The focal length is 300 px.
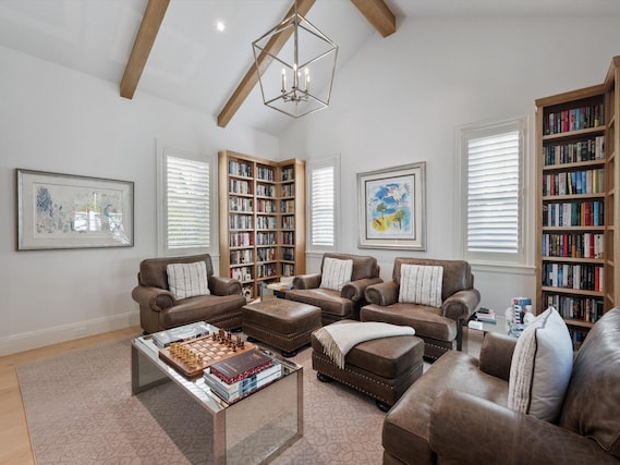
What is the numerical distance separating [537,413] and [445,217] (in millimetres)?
2825

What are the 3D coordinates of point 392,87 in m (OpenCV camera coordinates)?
(1.15, -2.00, 4.05)

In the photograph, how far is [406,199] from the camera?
393 centimetres

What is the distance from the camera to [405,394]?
146cm

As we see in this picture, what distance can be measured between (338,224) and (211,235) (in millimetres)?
1999

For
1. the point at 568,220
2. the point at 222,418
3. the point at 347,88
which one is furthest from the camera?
the point at 347,88

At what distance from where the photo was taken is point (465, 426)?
105 cm

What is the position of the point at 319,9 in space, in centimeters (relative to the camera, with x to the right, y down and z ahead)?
(13, -278, 366)

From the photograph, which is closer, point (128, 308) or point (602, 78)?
point (602, 78)

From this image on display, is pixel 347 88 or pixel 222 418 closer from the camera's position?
pixel 222 418

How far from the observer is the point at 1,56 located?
9.81ft

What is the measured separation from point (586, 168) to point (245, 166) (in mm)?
4366

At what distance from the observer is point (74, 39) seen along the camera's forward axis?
10.3ft

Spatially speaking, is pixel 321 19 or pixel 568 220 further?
pixel 321 19

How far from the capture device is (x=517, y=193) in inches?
123

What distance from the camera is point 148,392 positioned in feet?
7.60

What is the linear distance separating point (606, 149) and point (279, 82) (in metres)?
3.95

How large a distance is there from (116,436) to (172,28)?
382cm

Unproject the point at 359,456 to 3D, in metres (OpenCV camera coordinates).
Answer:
(0.28, 1.25, 1.64)

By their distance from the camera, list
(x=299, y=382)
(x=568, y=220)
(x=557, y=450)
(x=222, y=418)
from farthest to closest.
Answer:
(x=568, y=220) > (x=299, y=382) > (x=222, y=418) > (x=557, y=450)

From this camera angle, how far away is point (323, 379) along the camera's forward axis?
7.89ft

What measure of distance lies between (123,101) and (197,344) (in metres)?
3.33

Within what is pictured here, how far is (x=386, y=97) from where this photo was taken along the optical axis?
4117mm
